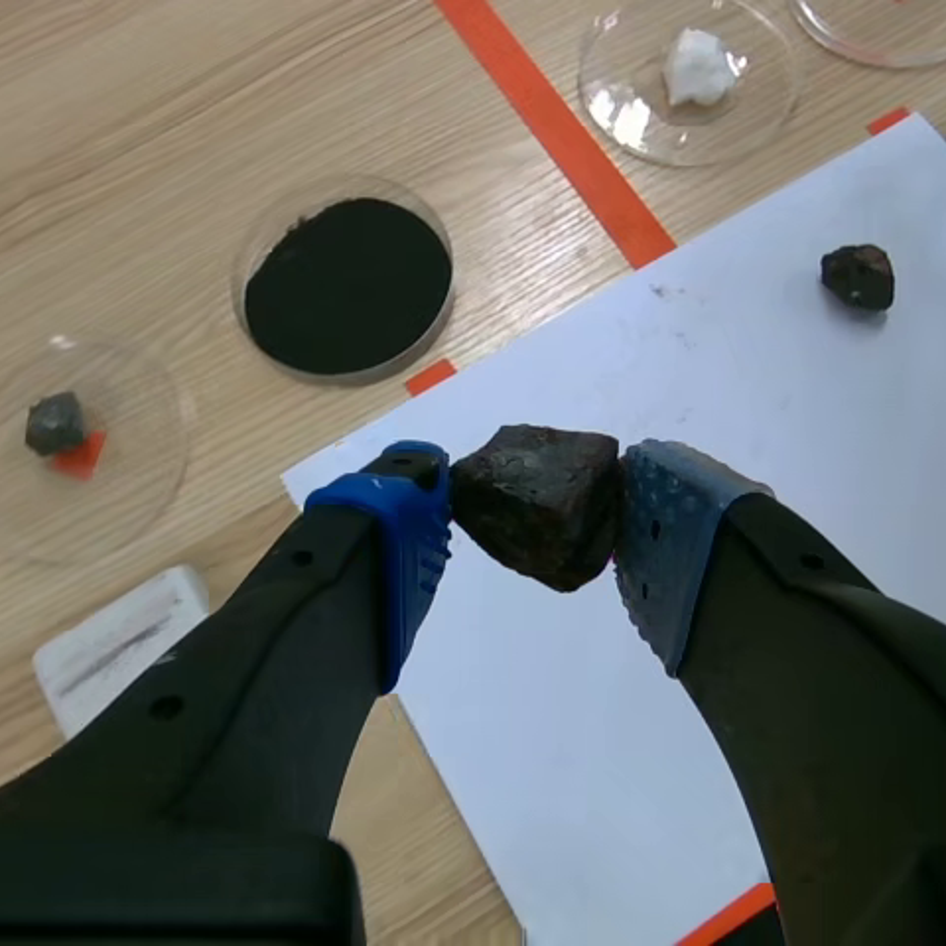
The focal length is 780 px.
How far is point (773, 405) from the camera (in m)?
0.287
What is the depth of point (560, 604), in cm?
27.1
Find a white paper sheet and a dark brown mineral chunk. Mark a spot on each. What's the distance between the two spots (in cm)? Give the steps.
White paper sheet: pixel (816, 424), depth: about 28.4 cm
Dark brown mineral chunk: pixel (539, 497), depth: about 13.3 cm
Difference in the image plane: about 11.9 cm
Depth difference = 28.4 - 13.3 = 15.1 cm
Total distance = sqrt(difference in the image plane^2 + depth difference^2) = sqrt(11.9^2 + 15.1^2) = 19.2 cm
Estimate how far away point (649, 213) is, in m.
0.313
